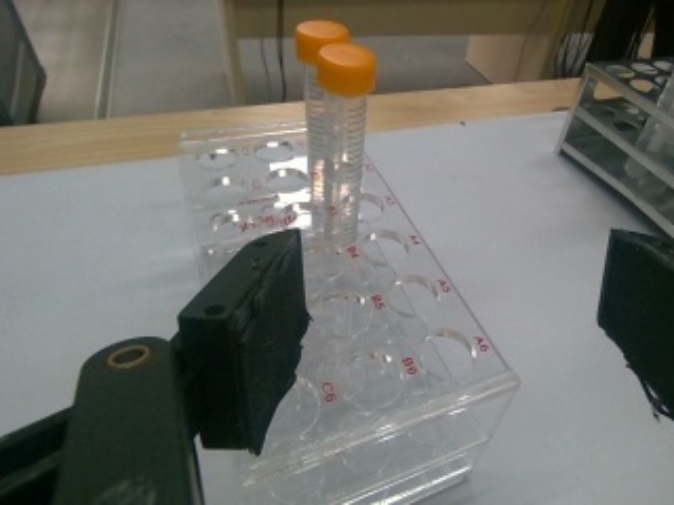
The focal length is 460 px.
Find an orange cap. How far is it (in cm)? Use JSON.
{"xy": [346, 62], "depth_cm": 15.6}
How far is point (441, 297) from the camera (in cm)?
15.1
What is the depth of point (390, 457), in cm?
13.7
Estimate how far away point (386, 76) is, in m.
2.025
